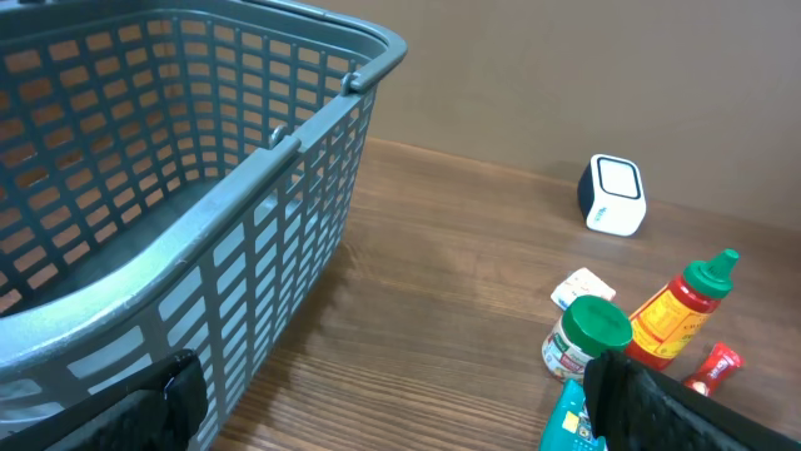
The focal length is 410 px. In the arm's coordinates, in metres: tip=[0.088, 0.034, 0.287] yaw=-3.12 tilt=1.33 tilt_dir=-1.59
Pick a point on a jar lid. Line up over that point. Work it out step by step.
Jar lid: pixel (596, 325)
Going straight down, the gripper lands: below the picture
Error right in the picture ~ 0.240 m
Error up in the picture ~ 0.204 m
Picture right, in the arm's axes = (cos(yaw), sin(yaw)) = (cos(-3.12), sin(-3.12)) = (-1.000, -0.022)
Picture up, in the arm's axes = (-sin(yaw), cos(yaw)) = (0.022, -1.000)
Move = error right * picture right + error up * picture up = 0.240 * (-1.000, -0.022) + 0.204 * (0.022, -1.000) = (-0.236, -0.209) m
Target = tip + move = (0.088, 0.034) + (-0.236, -0.209) = (-0.148, -0.175) m
Length of the move = sqrt((-0.236)**2 + (-0.209)**2) = 0.315 m
Lined up already (within 0.02 m)? 0.315 >= 0.02, so no
